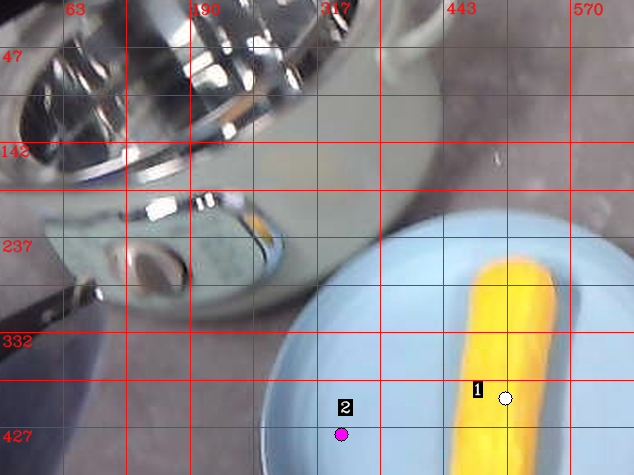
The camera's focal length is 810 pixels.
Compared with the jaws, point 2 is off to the left.
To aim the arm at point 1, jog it 0.05 m to the right and 0.15 m down.
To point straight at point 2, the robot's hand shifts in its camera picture down.
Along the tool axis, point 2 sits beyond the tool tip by 0.20 m.
